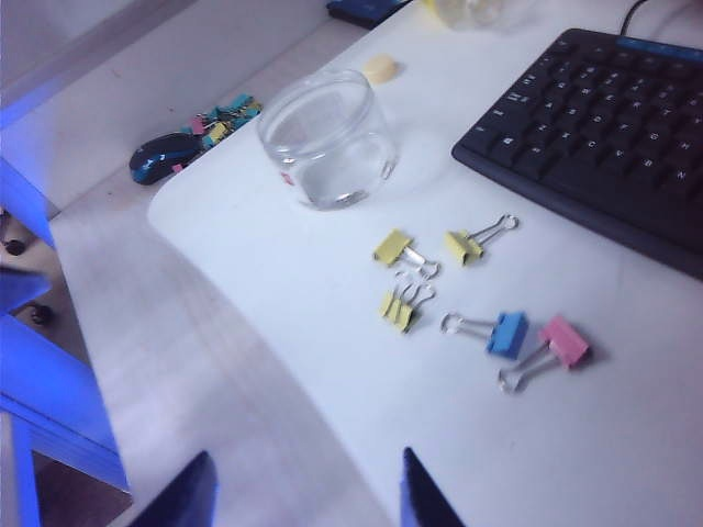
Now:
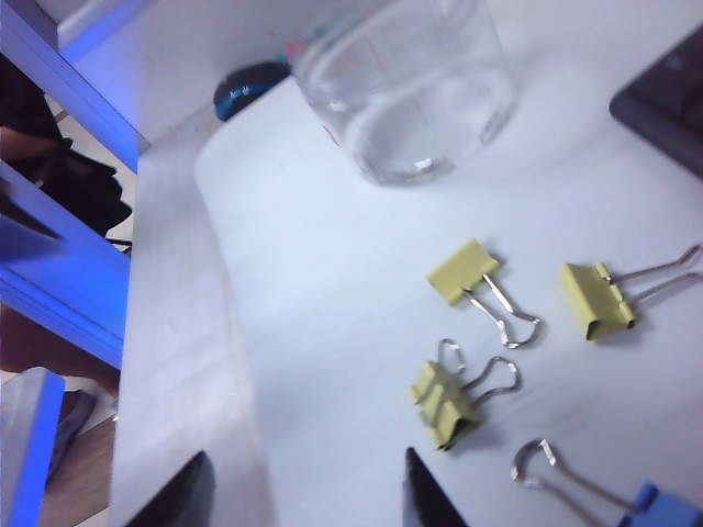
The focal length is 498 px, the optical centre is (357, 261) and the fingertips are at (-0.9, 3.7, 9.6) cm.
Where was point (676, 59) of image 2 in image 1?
[480, 127]
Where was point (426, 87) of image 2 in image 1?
[340, 147]
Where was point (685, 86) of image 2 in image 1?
[486, 139]
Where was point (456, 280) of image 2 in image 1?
[390, 251]
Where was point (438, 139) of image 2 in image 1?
[354, 179]
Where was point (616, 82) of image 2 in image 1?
[453, 141]
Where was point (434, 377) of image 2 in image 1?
[392, 299]
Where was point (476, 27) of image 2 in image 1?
[372, 111]
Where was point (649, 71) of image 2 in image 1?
[468, 134]
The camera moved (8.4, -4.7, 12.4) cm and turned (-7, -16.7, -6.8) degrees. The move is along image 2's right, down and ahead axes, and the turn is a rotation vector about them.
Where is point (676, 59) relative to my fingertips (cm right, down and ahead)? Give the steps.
Match in image 1: (480, 127)
Lens distortion: small
Without the rotation = (480, 127) rotated by (7, 16.7, 6.8) degrees = (684, 64)
Shift in x = 684 - 676 = 8 px, too small to triangulate
Depth by eye: about 19.3 cm
Right of the camera = (x - centre x) * depth / focal length = (676 - 357) * 19.3 / 498 = 12.4 cm
Down from the camera = (y - centre y) * depth / focal length = (59 - 261) * 19.3 / 498 = -7.8 cm
Offset = (right, down, depth) - fingertips = (12.4, -7.8, 19.3) - (-0.9, 3.7, 9.6) = (13.3, -11.5, 9.7) cm
Between the fingers? no
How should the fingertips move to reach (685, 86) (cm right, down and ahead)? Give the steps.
Match in image 1: (486, 139)
Lens distortion: small
Without the rotation = (486, 139) rotated by (7, 16.7, 6.8) degrees = (689, 79)
Shift in y = 79 - 86 = -7 px, too small to triangulate
Depth by eye: about 18.4 cm
Right of the camera = (x - centre x) * depth / focal length = (685 - 357) * 18.4 / 498 = 12.1 cm
Down from the camera = (y - centre y) * depth / focal length = (86 - 261) * 18.4 / 498 = -6.5 cm
Offset = (right, down, depth) - fingertips = (12.1, -6.5, 18.4) - (-0.9, 3.7, 9.6) = (13.0, -10.2, 8.8) cm
Between the fingers? no
